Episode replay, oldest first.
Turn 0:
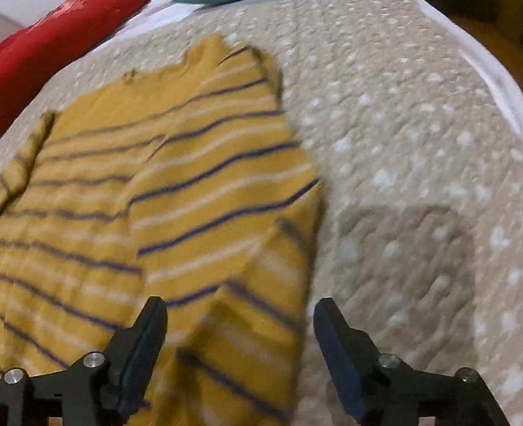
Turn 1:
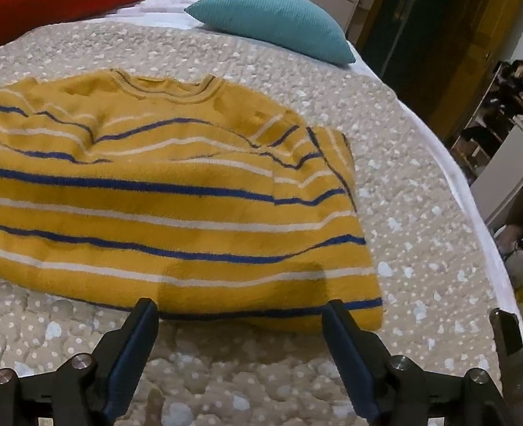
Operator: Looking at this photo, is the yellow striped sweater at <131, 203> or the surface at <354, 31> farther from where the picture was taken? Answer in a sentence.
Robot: The surface at <354, 31> is further away.
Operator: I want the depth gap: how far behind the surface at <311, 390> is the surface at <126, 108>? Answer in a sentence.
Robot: That's about 9.1 cm.
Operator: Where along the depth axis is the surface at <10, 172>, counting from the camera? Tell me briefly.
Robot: 12.9 cm, roughly.
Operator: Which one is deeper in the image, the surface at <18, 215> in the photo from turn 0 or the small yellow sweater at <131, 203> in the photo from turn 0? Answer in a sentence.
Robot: It's the surface at <18, 215> in the photo from turn 0.
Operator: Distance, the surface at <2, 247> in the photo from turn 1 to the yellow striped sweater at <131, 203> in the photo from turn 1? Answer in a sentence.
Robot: The distance is about 8.7 cm.
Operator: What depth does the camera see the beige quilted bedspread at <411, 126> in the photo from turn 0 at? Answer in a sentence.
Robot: It's 21.6 cm away.
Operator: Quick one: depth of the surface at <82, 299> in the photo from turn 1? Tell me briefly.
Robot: Maybe 13.2 cm.
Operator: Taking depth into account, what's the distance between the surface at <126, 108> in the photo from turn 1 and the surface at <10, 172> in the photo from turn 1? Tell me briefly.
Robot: Around 12.7 cm.
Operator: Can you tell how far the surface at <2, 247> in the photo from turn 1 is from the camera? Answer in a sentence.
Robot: I'd say 11.9 cm.
